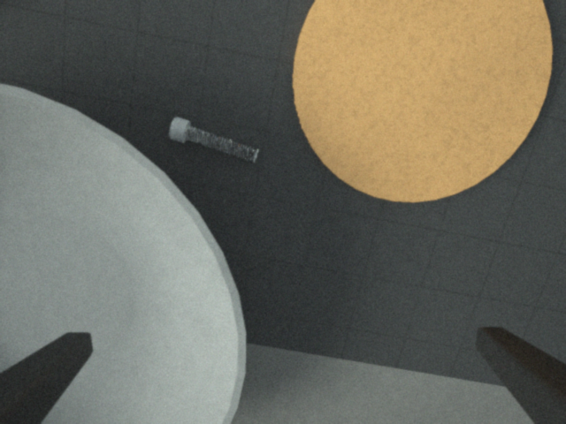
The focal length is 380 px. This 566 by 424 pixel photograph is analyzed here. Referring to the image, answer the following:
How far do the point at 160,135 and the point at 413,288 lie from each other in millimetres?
135

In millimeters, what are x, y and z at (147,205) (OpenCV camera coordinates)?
(-55, -3, 154)

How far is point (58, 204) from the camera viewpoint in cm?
16.5

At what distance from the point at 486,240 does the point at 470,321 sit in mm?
42

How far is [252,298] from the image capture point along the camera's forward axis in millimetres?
182

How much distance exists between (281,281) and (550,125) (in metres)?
0.14

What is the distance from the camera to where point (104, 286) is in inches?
6.93

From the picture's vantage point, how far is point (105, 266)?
0.17 meters

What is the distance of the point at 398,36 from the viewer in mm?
148

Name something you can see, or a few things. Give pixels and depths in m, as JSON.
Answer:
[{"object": "bowl", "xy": [111, 273], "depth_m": 0.174}, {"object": "coaster", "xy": [420, 90], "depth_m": 0.153}, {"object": "bolt", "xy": [208, 140], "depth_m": 0.155}]

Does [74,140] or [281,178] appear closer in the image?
[74,140]

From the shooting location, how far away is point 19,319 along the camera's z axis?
0.18 m

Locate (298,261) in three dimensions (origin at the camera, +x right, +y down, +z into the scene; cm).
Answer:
(0.7, 2.3, 17.7)

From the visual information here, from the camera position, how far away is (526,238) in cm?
17.4

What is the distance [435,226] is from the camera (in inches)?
6.78

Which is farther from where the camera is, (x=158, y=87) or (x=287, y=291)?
(x=287, y=291)

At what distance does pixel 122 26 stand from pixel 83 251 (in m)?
0.10

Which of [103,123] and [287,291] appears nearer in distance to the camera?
[103,123]
